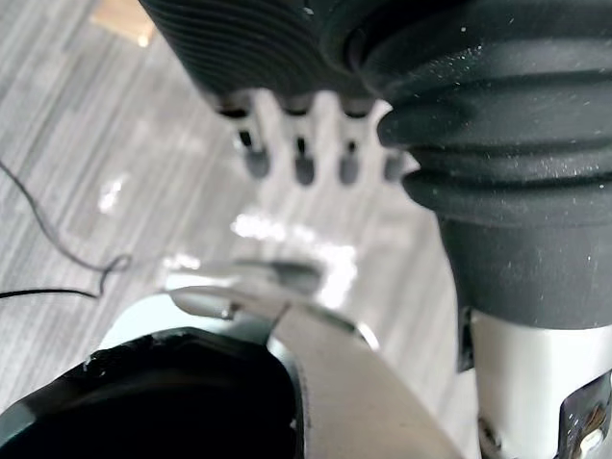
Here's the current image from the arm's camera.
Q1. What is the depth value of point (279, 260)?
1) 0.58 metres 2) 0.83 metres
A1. 1

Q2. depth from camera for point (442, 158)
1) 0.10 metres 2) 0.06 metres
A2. 2

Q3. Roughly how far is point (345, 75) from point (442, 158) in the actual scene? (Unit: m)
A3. 0.04 metres.

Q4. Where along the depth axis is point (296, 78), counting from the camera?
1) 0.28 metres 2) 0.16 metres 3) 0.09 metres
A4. 3

